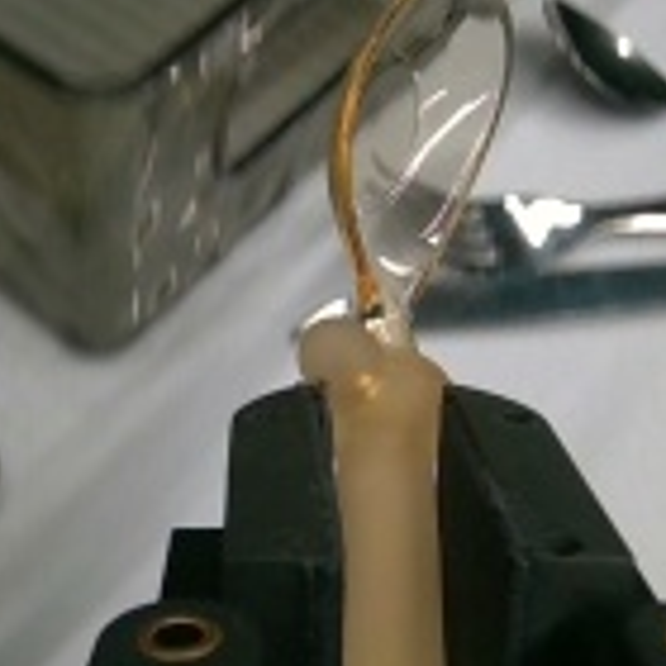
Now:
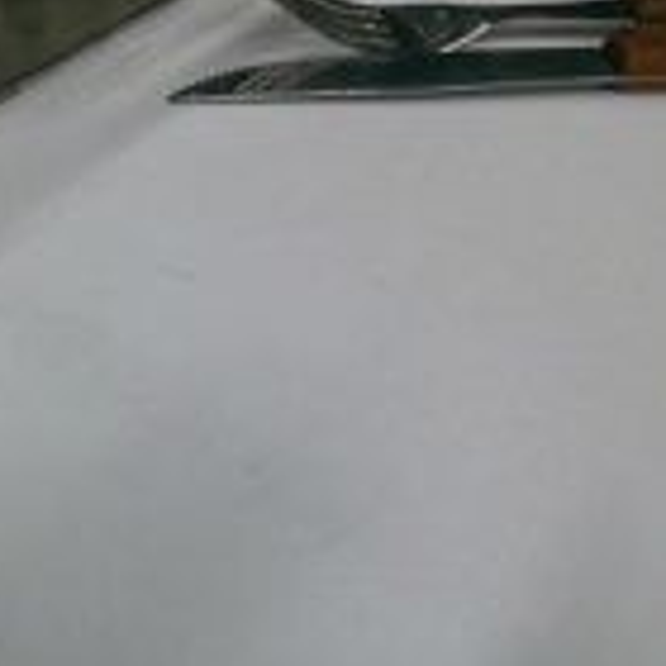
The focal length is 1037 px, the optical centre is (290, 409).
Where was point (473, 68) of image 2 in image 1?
[577, 293]
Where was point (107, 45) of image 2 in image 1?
[224, 264]
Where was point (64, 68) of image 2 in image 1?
[185, 298]
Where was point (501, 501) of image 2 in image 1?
out of view
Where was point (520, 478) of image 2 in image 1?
out of view
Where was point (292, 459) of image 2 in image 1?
out of view
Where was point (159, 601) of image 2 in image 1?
out of view
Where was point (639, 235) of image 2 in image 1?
out of view
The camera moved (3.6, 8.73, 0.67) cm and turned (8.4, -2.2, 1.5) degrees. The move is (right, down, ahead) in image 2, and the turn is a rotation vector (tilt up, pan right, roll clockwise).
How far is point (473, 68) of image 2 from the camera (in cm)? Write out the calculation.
Match in image 1: (577, 293)
Lens distortion: small
With the camera's turn undone = (577, 293) rotated by (-8.4, 2.2, -1.5) degrees = (617, 437)
Parallax in y = 437 − 68 = 369 px
Pixels from centre = 437 − 409 = 28 px
Depth = (focal length × move down − pixels from centre × move ahead) / parallax = (1037 × 8.73 − 28 × 0.67) / 369 = (9053.01 − 18.76) / 369 = 9034.25 / 369 = 24.5 cm
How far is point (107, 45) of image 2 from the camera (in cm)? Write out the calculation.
Match in image 1: (224, 264)
Lens distortion: small
With the camera's turn undone = (224, 264) rotated by (-8.4, 2.2, -1.5) degrees = (263, 418)
Parallax in y = 418 − 45 = 373 px
Pixels from centre = 418 − 409 = 9 px
Depth = (focal length × move down − pixels from centre × move ahead) / parallax = (1037 × 8.73 − 9 × 0.67) / 373 = (9053.01 − 6.03) / 373 = 9046.98 / 373 = 24.3 cm
